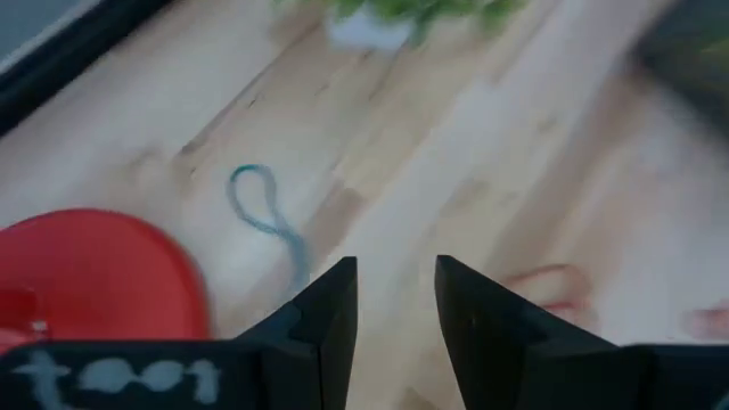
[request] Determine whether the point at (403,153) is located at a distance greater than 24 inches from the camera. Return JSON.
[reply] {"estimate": false}
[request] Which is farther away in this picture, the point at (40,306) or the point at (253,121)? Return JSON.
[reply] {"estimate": "point at (253,121)"}
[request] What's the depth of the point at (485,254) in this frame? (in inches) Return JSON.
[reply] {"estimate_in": 10.7}
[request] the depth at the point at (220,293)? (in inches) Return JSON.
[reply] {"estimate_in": 9.6}
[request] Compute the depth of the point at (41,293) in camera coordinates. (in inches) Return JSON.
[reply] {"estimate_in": 8.0}
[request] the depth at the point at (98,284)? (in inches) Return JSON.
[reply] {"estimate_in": 8.2}
